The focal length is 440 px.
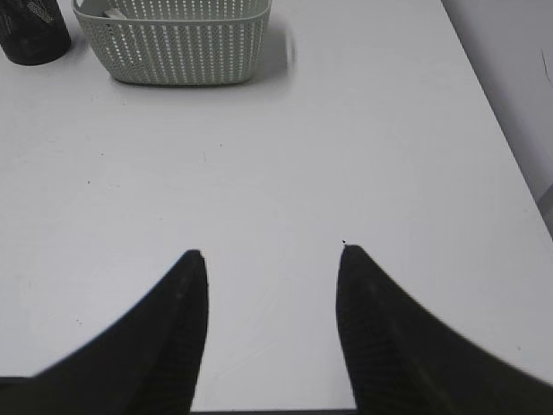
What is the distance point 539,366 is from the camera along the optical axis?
0.332m

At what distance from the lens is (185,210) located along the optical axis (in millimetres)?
404

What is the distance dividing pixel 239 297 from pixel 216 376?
61 millimetres

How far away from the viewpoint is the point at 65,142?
45.1 cm

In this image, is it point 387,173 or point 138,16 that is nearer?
point 387,173

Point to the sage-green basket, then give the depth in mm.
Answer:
(175, 37), 441 mm

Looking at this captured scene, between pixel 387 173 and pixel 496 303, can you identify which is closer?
pixel 496 303

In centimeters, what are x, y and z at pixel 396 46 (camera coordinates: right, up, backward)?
(15.4, 20.7, -55.8)

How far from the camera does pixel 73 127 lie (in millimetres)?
463

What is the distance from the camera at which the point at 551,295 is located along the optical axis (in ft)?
1.197

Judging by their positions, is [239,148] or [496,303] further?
[239,148]

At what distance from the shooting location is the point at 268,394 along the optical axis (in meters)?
0.317

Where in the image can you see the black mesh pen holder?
(27,28)

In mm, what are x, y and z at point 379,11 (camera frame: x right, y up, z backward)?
(144, 274, -605)

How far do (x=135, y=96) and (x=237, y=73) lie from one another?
11.8 cm

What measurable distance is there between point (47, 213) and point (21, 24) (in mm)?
242

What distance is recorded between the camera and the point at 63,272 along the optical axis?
366 mm

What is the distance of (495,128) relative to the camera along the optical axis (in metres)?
0.476

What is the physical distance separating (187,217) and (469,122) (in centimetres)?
31.9
